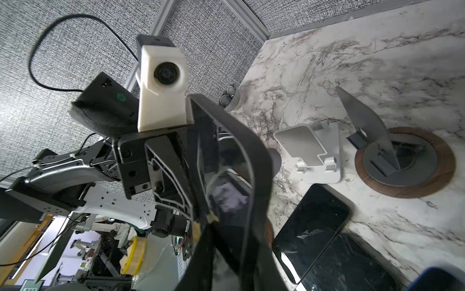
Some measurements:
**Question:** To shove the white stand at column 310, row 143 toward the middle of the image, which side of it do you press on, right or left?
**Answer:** Right

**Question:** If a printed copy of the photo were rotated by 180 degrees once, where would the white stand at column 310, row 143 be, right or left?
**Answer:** Left

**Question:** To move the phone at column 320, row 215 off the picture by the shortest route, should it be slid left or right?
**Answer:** Right

